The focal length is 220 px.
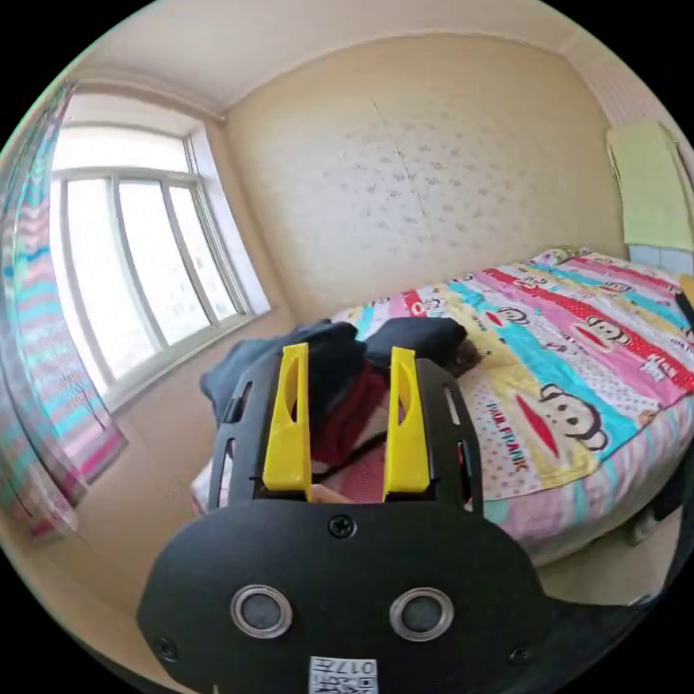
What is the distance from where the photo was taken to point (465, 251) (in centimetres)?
154.7

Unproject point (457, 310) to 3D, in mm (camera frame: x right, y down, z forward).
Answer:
(534, -180, 1008)

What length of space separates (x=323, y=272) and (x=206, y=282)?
0.975 meters

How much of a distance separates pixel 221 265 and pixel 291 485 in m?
1.970

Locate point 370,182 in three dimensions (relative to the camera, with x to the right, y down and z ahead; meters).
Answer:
(0.180, -1.304, 1.499)

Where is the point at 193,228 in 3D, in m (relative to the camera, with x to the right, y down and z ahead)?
(-1.216, -0.941, 1.405)

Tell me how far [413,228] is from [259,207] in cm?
135.3

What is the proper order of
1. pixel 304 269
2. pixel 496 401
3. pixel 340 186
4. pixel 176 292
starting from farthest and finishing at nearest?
pixel 304 269, pixel 340 186, pixel 176 292, pixel 496 401

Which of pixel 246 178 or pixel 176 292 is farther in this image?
pixel 246 178

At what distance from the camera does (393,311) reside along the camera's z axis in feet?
4.650

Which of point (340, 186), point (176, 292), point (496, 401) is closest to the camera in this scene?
point (496, 401)

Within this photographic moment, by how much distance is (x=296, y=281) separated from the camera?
78.37 inches

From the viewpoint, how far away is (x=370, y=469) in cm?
39.9

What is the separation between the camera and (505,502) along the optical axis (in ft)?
0.741

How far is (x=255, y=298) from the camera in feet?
5.670

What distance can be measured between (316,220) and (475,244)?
1.306m

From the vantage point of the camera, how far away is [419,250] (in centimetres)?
164.4

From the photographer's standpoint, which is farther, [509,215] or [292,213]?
[292,213]

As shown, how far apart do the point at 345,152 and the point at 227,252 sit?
1253 mm

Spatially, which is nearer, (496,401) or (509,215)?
(496,401)

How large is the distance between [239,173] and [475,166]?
2.050 meters

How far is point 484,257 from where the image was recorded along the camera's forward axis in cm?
151.6

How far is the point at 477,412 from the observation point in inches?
16.12
